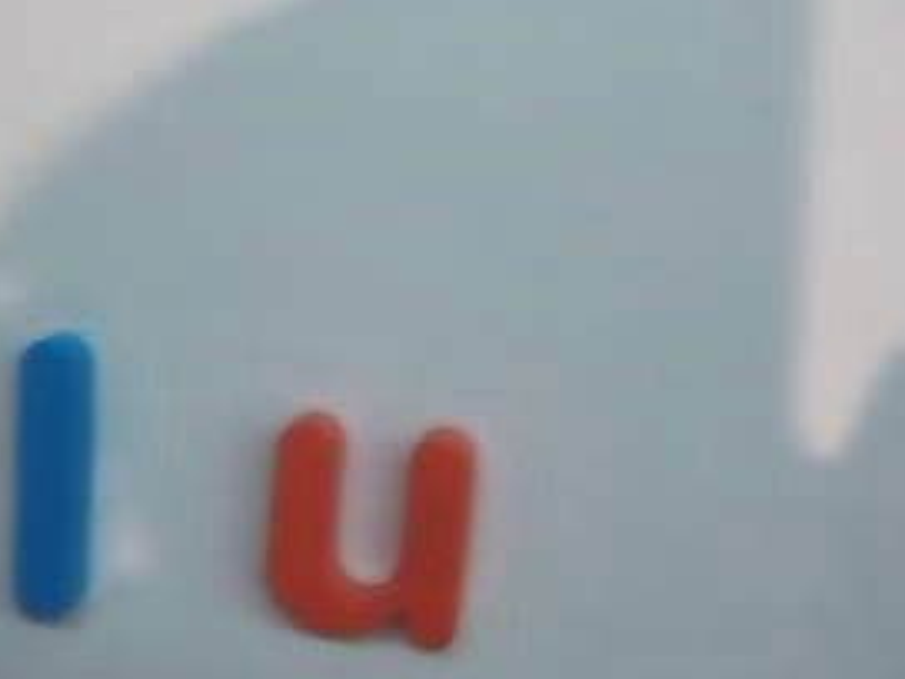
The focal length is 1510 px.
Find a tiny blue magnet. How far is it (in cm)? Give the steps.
Pixel: (54, 441)
Edges: (51, 621), (58, 334)
Span in pixels = √((58 - 51)² + (621 - 334)²) = 287 px
Physical span ≈ 3.2 cm
Depth = focal length · physical span / span in pixels = 1510 · 3.2 / 287 = 16.8 cm
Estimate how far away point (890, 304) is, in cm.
15.8
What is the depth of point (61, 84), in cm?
17.1
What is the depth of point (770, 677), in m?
0.162
